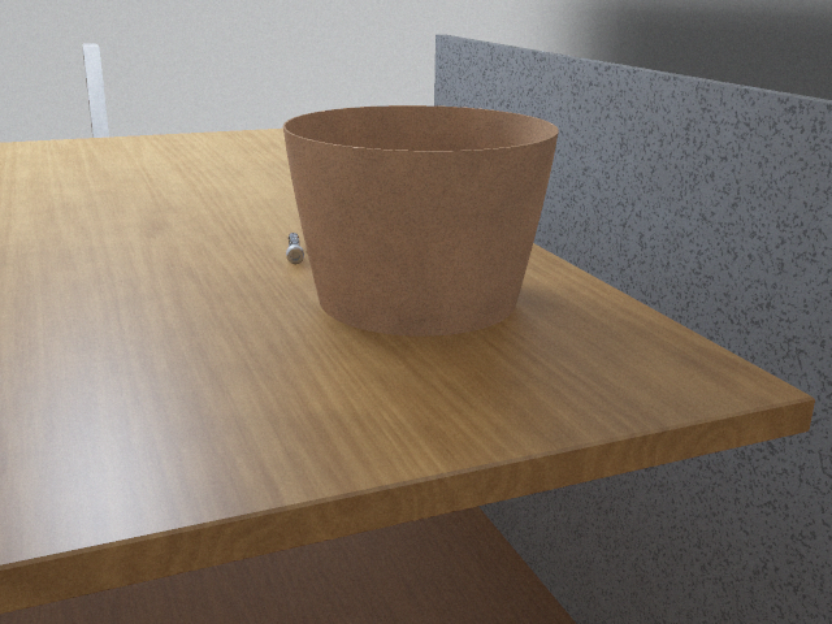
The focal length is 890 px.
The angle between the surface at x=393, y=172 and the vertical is 6 deg.
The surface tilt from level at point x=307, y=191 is 81 deg.
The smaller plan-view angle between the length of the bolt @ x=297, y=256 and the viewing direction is 9 deg.
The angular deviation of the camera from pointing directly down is 69 deg.
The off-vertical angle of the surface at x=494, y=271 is 11 deg.
